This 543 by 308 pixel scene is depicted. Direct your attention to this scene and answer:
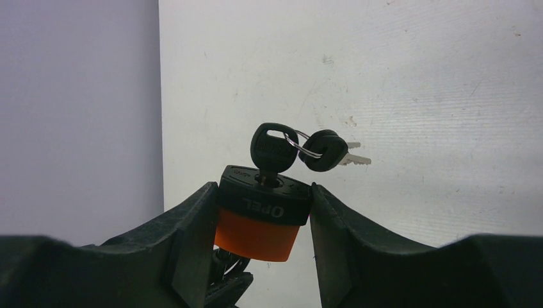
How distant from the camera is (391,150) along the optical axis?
34.4 cm

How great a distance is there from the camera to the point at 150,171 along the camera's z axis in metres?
0.742

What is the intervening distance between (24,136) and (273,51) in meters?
0.520

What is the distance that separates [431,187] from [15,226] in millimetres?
726

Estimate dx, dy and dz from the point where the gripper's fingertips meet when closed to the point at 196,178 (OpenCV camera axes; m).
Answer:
(-0.161, 0.038, 0.474)

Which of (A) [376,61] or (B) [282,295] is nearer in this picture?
(A) [376,61]

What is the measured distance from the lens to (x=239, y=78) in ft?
1.703

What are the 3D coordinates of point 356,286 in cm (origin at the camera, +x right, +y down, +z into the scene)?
(2.3, 3.4, 7.2)

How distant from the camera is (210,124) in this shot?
1.906 ft

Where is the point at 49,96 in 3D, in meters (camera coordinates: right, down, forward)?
(-0.460, -0.119, 0.574)

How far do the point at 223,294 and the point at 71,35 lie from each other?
0.689m

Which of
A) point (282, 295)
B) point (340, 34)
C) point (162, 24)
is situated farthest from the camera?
point (162, 24)

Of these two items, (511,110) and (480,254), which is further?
(511,110)

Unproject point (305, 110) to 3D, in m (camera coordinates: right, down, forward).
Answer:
(0.054, -0.066, 0.425)

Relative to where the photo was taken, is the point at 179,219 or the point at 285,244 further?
the point at 285,244

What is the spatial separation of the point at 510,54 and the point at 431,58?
68 mm

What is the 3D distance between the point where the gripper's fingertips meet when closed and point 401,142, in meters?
0.250

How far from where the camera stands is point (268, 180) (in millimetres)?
140

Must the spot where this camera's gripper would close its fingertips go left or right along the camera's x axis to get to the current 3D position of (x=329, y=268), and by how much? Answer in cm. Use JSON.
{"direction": "right", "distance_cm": 2.5}

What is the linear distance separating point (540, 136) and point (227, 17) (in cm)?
50.1

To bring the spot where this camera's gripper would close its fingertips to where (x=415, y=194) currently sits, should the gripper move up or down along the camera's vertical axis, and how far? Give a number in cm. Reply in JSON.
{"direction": "down", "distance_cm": 3.0}

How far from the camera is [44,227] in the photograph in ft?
1.876

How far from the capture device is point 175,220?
0.299 feet

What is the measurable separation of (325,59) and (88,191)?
1.938 feet

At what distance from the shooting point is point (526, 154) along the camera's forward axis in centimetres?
26.2

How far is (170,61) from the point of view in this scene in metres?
0.678

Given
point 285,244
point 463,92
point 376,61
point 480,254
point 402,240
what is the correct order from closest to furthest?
point 480,254, point 402,240, point 285,244, point 463,92, point 376,61
